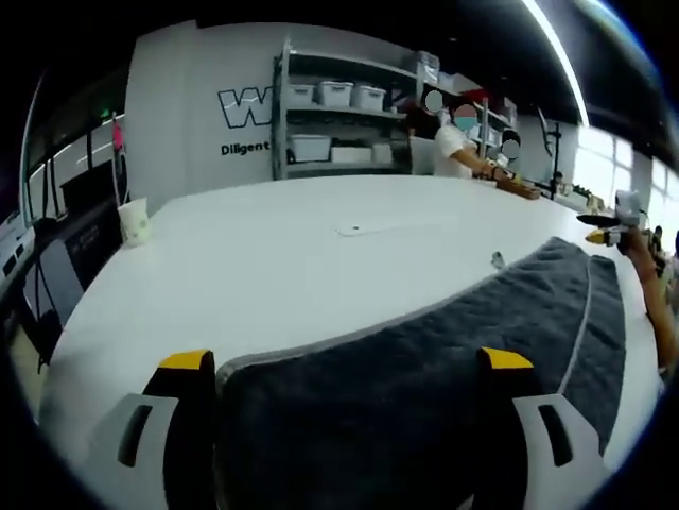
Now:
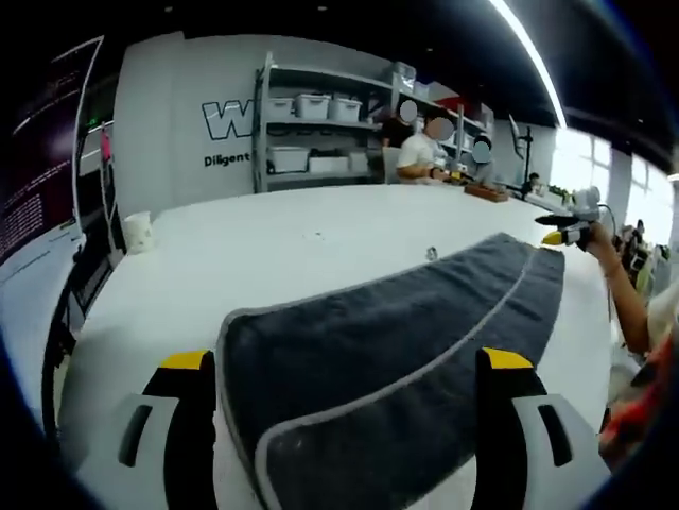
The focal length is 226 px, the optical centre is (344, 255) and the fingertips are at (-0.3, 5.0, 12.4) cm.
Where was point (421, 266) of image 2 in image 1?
[492, 277]
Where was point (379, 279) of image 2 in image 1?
[448, 300]
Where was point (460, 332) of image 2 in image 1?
[558, 374]
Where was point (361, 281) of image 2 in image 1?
[423, 300]
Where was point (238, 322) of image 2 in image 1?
[240, 377]
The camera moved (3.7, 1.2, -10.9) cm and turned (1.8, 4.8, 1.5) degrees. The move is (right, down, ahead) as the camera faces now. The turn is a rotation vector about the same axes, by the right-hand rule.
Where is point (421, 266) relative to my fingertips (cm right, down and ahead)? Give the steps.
Match in image 1: (492, 277)
Lens distortion: too large to triangulate
Depth ≈ 35.8 cm
Right of the camera ≈ 12.8 cm
Down from the camera ≈ 1.8 cm
From the fingertips = (right, down, depth) - fingertips = (12.8, 1.8, 35.8) - (-0.3, 5.0, 12.4) = (13.1, -3.2, 23.4) cm
Is that point where the fingertips would close? no
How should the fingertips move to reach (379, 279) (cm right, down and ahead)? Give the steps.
Match in image 1: (448, 300)
Lens distortion: too large to triangulate
Depth ≈ 31.8 cm
Right of the camera = (x - centre x) * depth / focal length = (379 - 344) * 31.8 / 226 = 4.9 cm
Down from the camera = (y - centre y) * depth / focal length = (279 - 255) * 31.8 / 226 = 3.4 cm
From the fingertips = (right, down, depth) - fingertips = (4.9, 3.4, 31.8) - (-0.3, 5.0, 12.4) = (5.2, -1.6, 19.4) cm
Is that point where the fingertips would close? no
